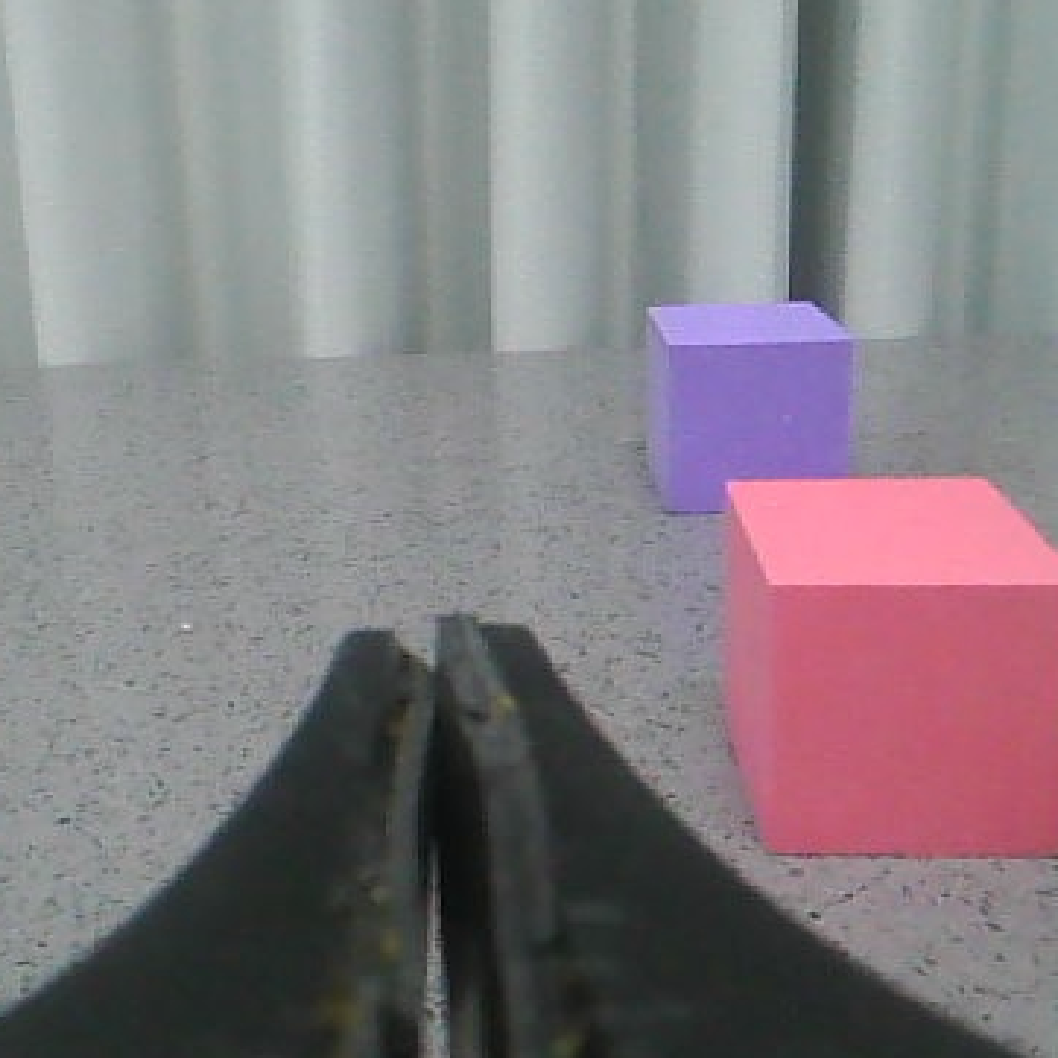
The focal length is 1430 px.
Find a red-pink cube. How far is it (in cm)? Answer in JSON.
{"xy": [904, 621], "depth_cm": 28.2}
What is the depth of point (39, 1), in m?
0.677
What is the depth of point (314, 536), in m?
0.481
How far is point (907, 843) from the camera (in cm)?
29.5
